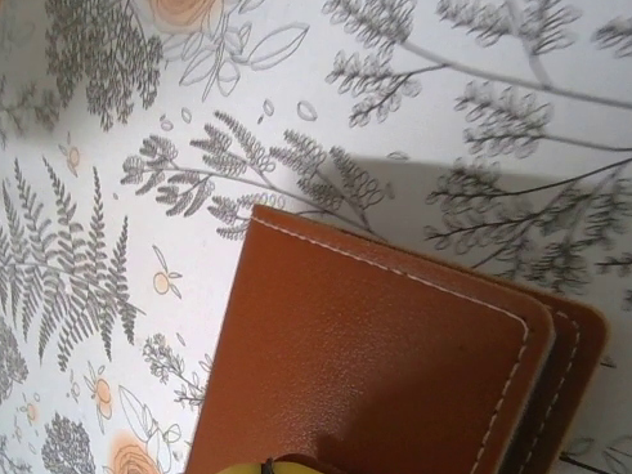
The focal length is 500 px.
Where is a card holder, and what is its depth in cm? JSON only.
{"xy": [426, 378], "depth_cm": 8.4}
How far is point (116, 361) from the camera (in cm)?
20.8
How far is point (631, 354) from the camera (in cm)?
9.1
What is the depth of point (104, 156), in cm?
19.4
